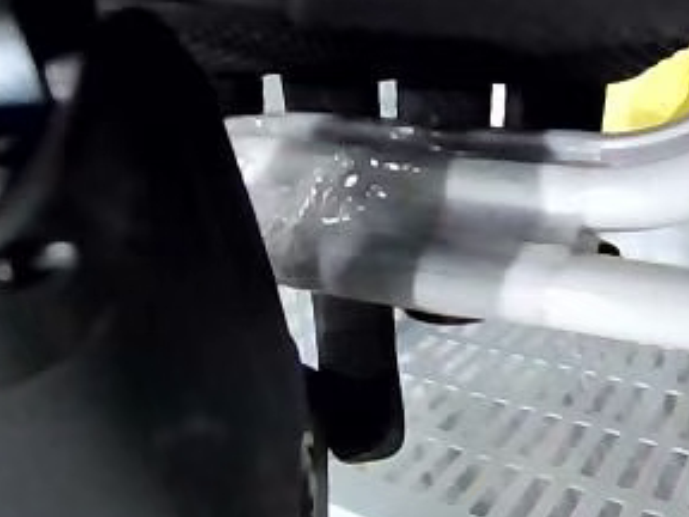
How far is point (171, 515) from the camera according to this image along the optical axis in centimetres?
7.1

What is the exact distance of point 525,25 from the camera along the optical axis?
0.062 m

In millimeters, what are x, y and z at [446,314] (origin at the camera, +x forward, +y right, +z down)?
(85, 12, 7)

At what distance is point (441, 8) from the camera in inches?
2.34

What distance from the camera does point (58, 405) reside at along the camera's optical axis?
0.205ft

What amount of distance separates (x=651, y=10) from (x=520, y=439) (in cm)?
28.6

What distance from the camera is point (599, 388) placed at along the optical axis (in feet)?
1.084

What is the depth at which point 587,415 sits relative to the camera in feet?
1.052

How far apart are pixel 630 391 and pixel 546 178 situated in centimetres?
27.7

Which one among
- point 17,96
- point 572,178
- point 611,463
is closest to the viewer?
point 17,96

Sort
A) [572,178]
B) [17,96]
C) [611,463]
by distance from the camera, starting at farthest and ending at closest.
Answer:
[611,463] > [572,178] > [17,96]

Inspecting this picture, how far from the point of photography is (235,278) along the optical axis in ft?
0.231

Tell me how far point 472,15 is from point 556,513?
10.47 inches

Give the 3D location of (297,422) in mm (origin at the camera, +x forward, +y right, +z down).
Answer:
(82, -5, 18)

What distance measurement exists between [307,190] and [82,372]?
3.9 centimetres

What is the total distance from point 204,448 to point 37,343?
19mm

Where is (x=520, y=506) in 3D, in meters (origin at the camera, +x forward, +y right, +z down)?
(0.292, 0.071, 0.099)

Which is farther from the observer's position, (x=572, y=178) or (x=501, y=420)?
(x=501, y=420)

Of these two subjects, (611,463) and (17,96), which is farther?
(611,463)

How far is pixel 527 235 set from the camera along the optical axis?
0.080 m

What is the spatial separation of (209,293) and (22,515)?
0.076ft

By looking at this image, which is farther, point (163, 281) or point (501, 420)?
point (501, 420)

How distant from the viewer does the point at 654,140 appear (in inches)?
3.00
